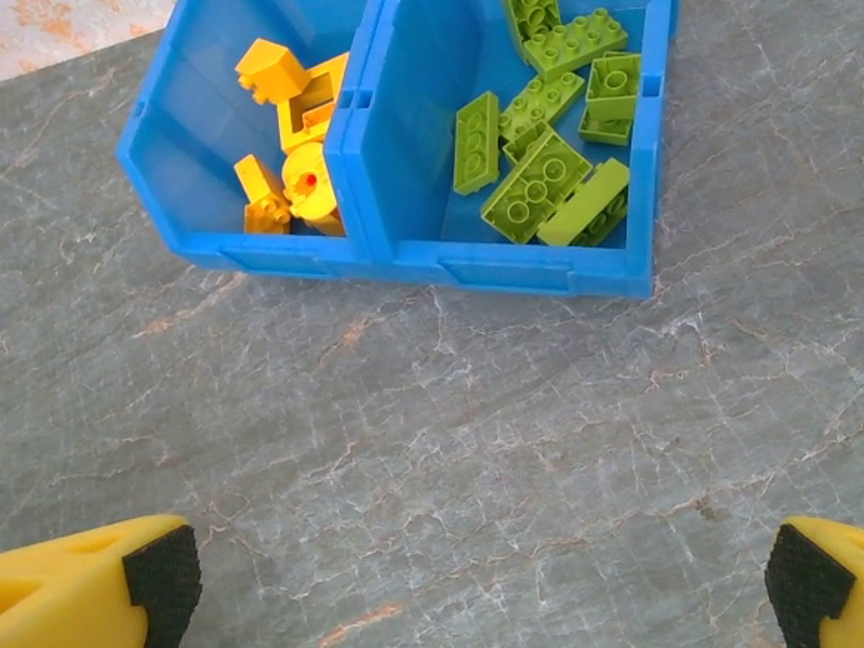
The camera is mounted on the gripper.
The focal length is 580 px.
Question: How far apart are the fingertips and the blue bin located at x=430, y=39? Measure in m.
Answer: 0.333 m.

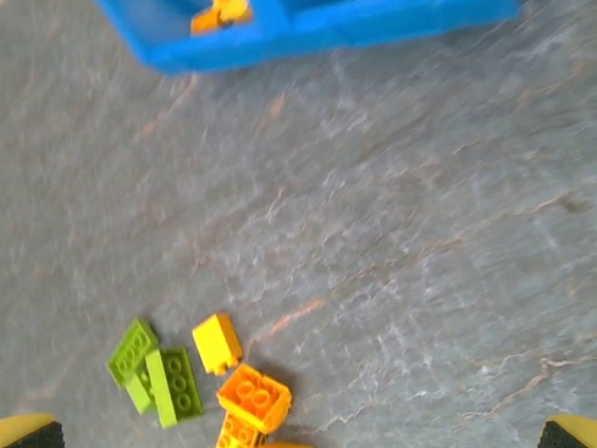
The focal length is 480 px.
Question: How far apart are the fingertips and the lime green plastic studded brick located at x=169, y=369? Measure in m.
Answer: 0.342 m.

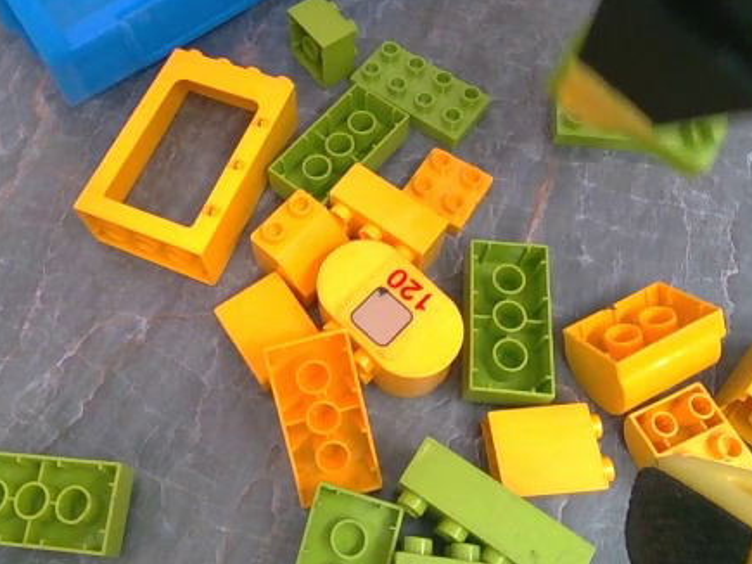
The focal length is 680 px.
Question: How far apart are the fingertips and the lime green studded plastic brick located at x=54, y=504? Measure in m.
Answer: 0.189 m.

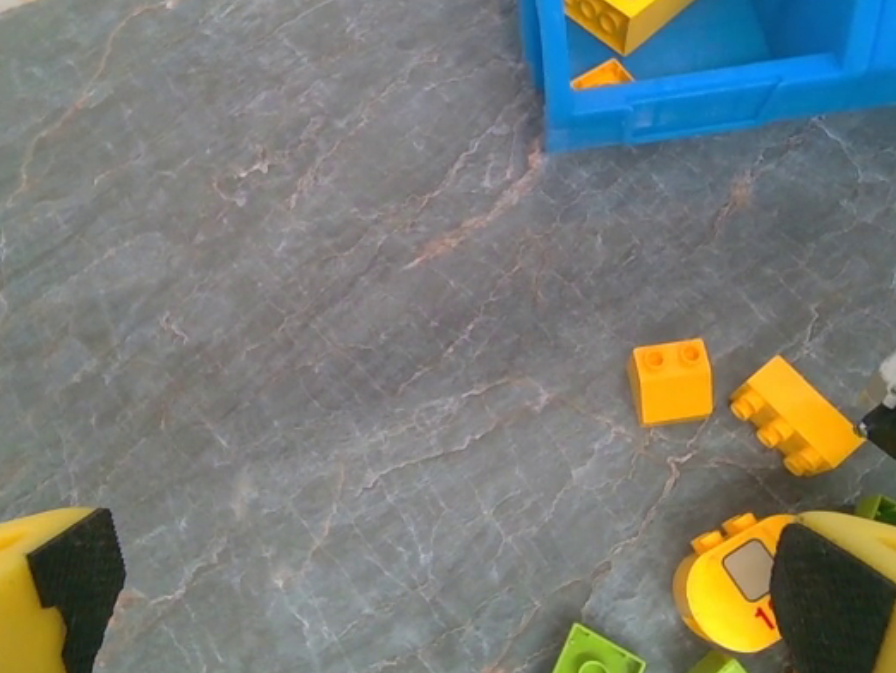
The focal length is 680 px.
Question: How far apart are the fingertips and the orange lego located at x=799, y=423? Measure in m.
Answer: 0.244 m.

